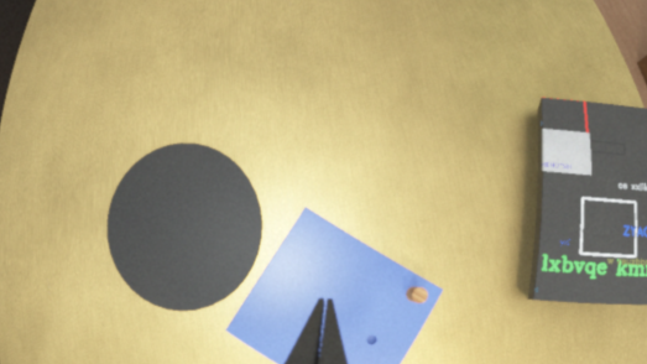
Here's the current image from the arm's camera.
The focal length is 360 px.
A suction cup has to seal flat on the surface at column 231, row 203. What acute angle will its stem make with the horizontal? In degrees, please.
90
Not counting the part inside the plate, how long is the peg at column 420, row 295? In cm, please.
1.1
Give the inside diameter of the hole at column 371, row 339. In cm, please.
0.5
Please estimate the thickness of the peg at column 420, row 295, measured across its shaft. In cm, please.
0.7
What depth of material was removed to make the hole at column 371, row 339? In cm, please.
0.3
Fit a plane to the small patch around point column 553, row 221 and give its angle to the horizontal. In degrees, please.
24
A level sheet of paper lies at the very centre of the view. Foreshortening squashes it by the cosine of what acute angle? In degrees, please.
14
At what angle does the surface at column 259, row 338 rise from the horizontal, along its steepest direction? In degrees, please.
0
